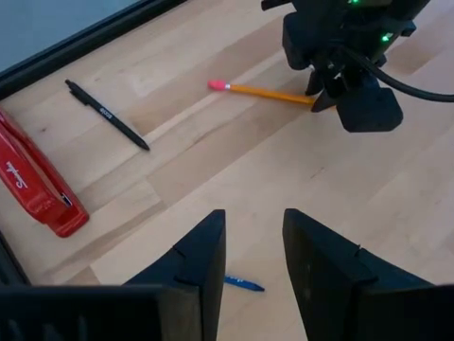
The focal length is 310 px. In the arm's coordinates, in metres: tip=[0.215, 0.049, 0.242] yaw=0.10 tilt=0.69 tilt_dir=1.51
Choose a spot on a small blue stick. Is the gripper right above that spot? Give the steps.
Small blue stick: at (241, 283)
Spot straight below the gripper: (205, 262)
Gap right in the picture: about 0.041 m
Gap up in the picture: about -0.023 m
Picture right, in the arm's axes = (cos(yaw), sin(yaw)) = (cos(0.10), sin(0.10)) = (0.995, 0.100)
Picture up, in the arm's axes = (-sin(yaw), cos(yaw)) = (-0.100, 0.995)
Move = gap right * picture right + gap up * picture up = 0.041 * (0.995, 0.100) + (-0.023) * (-0.100, 0.995) = (0.043, -0.019) m
Goal = tip + move = (0.215, 0.049) + (0.043, -0.019) = (0.258, 0.030) m
Distance to move = sqrt(0.043^2 + (-0.019)^2) = 0.047 m
Lined up (within 0.02 m)? 0.047 >= 0.02, so no
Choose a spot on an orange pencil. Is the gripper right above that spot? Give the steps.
Orange pencil: at (270, 93)
Spot straight below the gripper: (205, 262)
Gap right in the picture: about 0.081 m
Gap up in the picture: about 0.221 m
Picture right, in the arm's axes = (cos(yaw), sin(yaw)) = (cos(0.10), sin(0.10)) = (0.995, 0.100)
Picture up, in the arm's axes = (-sin(yaw), cos(yaw)) = (-0.100, 0.995)
Move = gap right * picture right + gap up * picture up = 0.081 * (0.995, 0.100) + 0.221 * (-0.100, 0.995) = (0.058, 0.228) m
Goal = tip + move = (0.215, 0.049) + (0.058, 0.228) = (0.273, 0.277) m
Distance to move = sqrt(0.058^2 + 0.228^2) = 0.235 m
Lined up (within 0.02 m)? 0.235 >= 0.02, so no
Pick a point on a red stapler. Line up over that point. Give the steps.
Red stapler: at (18, 170)
Spot straight below the gripper: (205, 262)
Gap right in the picture: about -0.195 m
Gap up in the picture: about 0.085 m
Picture right, in the arm's axes = (cos(yaw), sin(yaw)) = (cos(0.10), sin(0.10)) = (0.995, 0.100)
Picture up, in the arm's axes = (-sin(yaw), cos(yaw)) = (-0.100, 0.995)
Move = gap right * picture right + gap up * picture up = -0.195 * (0.995, 0.100) + 0.085 * (-0.100, 0.995) = (-0.203, 0.065) m
Goal = tip + move = (0.215, 0.049) + (-0.203, 0.065) = (0.012, 0.114) m
Distance to move = sqrt((-0.203)^2 + 0.065^2) = 0.213 m
Lined up before the move (within 0.02 m)? 0.213 >= 0.02, so no
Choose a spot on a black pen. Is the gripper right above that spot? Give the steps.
Black pen: at (106, 114)
Spot straight below the gripper: (205, 262)
Gap right in the picture: about -0.131 m
Gap up in the picture: about 0.180 m
Picture right, in the arm's axes = (cos(yaw), sin(yaw)) = (cos(0.10), sin(0.10)) = (0.995, 0.100)
Picture up, in the arm's axes = (-sin(yaw), cos(yaw)) = (-0.100, 0.995)
Move = gap right * picture right + gap up * picture up = -0.131 * (0.995, 0.100) + 0.180 * (-0.100, 0.995) = (-0.148, 0.166) m
Goal = tip + move = (0.215, 0.049) + (-0.148, 0.166) = (0.067, 0.215) m
Distance to move = sqrt((-0.148)^2 + 0.166^2) = 0.222 m
Lined up (within 0.02 m)? 0.222 >= 0.02, so no
